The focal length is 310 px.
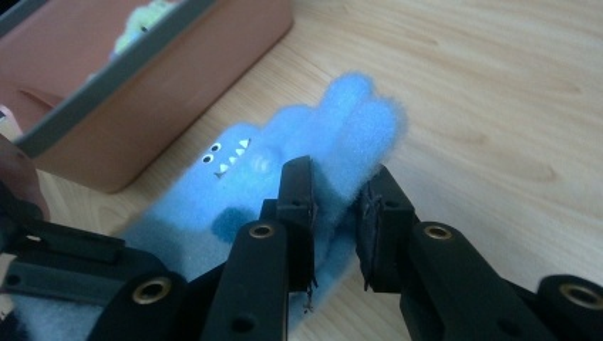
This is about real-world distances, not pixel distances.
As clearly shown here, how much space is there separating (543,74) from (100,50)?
16.67 inches

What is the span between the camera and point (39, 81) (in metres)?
0.325

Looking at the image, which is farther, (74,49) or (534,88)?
(74,49)

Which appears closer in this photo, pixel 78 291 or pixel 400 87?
pixel 78 291

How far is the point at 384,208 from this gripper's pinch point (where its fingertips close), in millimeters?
40

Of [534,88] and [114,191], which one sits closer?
[534,88]

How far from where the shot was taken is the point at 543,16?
22.9 centimetres

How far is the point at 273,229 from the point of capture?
70 mm

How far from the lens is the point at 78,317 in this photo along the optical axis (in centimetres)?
7.8

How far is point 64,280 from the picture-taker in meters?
0.078

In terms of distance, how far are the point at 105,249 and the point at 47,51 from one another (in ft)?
1.129

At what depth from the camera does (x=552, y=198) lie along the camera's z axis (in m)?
0.172

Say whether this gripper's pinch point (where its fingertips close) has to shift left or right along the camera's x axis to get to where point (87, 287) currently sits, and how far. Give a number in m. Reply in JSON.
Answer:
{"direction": "left", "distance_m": 0.059}

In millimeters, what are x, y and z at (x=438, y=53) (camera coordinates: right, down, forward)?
(108, -91, 240)

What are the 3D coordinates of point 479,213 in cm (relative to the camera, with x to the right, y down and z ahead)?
(10.4, 2.6, 17.9)

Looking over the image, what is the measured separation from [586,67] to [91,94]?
32.5 cm

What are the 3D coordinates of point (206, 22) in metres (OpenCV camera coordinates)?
(-0.070, -0.111, 0.229)

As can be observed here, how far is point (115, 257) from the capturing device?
0.275 ft

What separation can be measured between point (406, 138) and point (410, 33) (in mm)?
104

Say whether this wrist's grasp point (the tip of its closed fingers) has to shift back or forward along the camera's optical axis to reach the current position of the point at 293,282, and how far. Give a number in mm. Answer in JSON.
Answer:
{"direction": "back", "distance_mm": 34}

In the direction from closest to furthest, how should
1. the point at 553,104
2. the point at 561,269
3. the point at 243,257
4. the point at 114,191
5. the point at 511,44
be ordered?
the point at 243,257 < the point at 561,269 < the point at 553,104 < the point at 511,44 < the point at 114,191

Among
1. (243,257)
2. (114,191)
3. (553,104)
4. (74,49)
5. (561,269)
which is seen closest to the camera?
(243,257)

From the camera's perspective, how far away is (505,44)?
0.227 m

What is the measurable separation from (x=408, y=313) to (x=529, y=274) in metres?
0.134

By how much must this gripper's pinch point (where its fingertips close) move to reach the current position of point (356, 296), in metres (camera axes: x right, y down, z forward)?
(0.023, 0.066, 0.065)

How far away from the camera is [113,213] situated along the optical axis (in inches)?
10.12

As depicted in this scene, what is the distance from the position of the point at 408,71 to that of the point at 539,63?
8.6 cm
